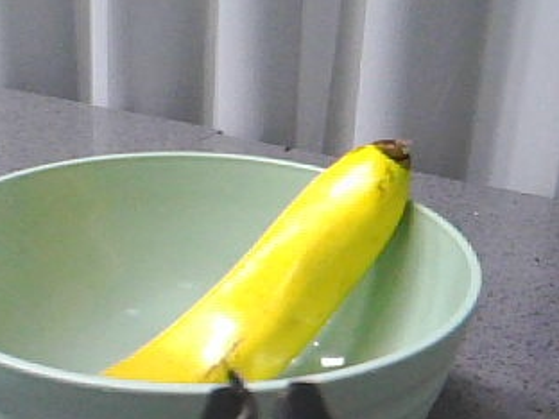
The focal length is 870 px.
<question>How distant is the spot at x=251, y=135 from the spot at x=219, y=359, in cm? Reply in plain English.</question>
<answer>The direct distance between the spot at x=219, y=359 and the spot at x=251, y=135 works out to 48.1 centimeters.</answer>
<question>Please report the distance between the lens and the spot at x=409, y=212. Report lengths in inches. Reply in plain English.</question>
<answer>The spot at x=409, y=212 has a depth from the camera of 14.0 inches.</answer>
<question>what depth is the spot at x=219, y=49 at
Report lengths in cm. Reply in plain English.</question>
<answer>From the viewpoint of this photo, the spot at x=219, y=49 is 77.3 centimeters away.</answer>
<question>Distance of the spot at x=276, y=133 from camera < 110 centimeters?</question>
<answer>Yes</answer>
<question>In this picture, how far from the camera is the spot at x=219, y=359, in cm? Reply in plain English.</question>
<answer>Relative to the camera, the spot at x=219, y=359 sits at a depth of 31.8 centimeters.</answer>
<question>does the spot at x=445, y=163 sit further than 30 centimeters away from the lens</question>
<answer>Yes</answer>
